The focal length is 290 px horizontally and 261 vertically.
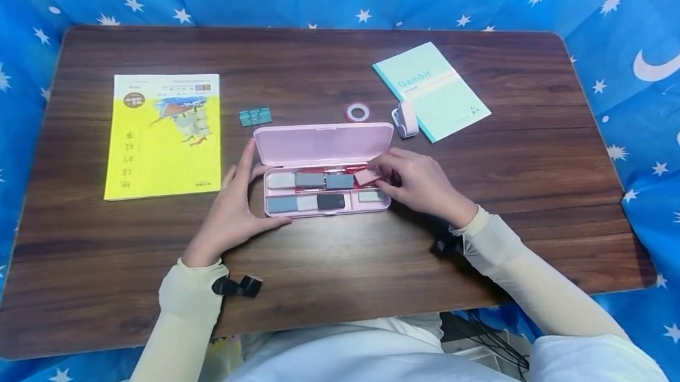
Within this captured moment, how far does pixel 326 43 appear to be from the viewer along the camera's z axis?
1.913 feet

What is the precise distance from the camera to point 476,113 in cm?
54.8

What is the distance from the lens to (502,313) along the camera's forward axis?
912mm

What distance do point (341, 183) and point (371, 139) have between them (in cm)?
9.3

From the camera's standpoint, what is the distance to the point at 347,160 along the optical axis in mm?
493

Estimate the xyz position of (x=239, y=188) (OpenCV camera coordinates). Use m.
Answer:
(-0.141, -0.004, 0.416)

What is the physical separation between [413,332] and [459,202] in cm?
32.7

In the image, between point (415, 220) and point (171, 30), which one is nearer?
point (415, 220)

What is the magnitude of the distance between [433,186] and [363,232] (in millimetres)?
146

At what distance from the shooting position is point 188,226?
47.1 centimetres

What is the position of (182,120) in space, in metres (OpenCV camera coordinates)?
(-0.266, -0.133, 0.499)

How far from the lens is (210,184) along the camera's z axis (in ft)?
1.560

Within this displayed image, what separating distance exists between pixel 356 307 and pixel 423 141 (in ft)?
1.084

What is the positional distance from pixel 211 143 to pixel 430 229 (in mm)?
398

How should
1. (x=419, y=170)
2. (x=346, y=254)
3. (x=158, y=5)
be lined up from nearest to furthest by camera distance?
(x=419, y=170) → (x=346, y=254) → (x=158, y=5)

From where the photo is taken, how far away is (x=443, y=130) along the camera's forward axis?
1.745ft

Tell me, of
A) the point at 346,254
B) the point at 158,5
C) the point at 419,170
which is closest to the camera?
the point at 419,170

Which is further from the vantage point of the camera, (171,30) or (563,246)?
(171,30)

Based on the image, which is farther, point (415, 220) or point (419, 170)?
point (415, 220)

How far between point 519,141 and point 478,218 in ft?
0.862

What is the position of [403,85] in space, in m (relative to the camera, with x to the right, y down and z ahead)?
(0.123, -0.227, 0.555)

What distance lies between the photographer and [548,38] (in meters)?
0.626

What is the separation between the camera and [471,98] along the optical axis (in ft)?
1.832
